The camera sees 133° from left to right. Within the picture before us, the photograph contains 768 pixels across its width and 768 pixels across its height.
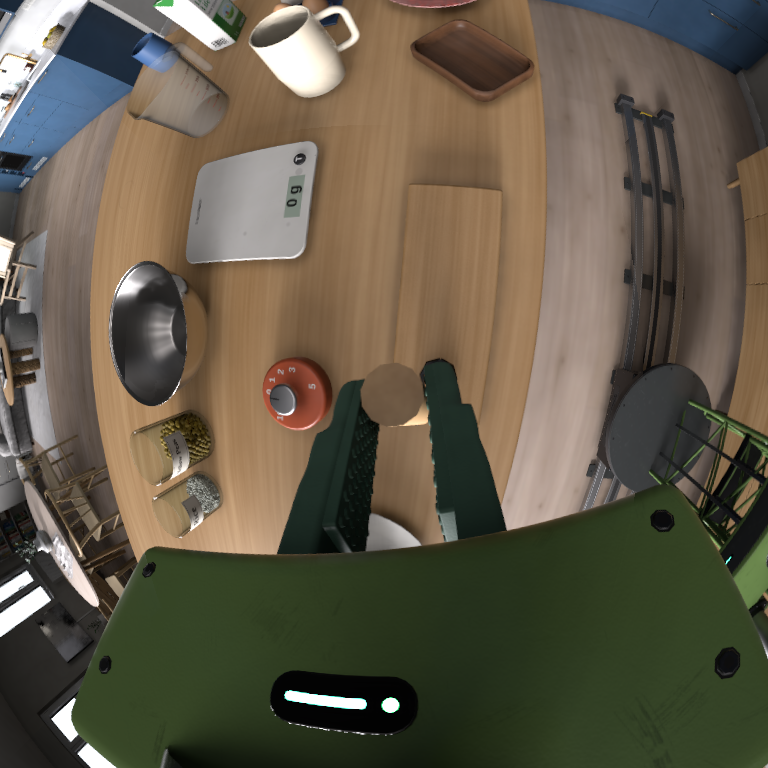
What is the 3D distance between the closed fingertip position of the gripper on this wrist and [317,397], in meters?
0.273

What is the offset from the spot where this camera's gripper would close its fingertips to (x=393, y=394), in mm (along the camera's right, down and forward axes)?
(-4, 6, -35)

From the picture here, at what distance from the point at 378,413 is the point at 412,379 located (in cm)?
1.6

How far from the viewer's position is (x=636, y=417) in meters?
0.891

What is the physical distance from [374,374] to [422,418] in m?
0.039

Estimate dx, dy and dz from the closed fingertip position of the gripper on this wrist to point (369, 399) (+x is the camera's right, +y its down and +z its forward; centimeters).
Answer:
(-1.2, 0.8, -3.3)

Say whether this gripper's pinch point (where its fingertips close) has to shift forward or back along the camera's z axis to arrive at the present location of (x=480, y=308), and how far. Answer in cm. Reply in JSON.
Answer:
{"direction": "forward", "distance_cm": 20.0}

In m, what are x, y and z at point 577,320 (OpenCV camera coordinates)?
(0.752, -0.247, 1.116)

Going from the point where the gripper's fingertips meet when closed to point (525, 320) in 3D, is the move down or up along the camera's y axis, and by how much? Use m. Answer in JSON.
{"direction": "up", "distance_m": 0.070}

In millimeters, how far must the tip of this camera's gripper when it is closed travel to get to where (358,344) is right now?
268

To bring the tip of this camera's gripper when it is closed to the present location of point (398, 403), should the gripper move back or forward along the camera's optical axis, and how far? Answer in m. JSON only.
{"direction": "back", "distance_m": 0.036}

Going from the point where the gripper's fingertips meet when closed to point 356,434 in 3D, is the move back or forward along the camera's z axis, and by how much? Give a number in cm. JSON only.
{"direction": "back", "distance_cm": 4.5}

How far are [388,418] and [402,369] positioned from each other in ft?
0.056

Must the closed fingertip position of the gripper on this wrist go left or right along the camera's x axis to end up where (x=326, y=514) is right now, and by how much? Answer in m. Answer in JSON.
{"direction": "left", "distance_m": 0.021}

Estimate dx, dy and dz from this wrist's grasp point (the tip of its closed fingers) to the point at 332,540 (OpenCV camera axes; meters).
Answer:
(-0.020, 0.041, -0.073)

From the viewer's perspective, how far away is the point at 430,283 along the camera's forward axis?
0.354m

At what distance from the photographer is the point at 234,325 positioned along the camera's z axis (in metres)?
0.446

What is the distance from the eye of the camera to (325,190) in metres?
0.376

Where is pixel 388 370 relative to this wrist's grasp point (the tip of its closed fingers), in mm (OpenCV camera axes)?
(-6, -2, -34)

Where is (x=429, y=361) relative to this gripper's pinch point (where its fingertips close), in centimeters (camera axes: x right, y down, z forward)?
(4.3, -2.2, 22.1)
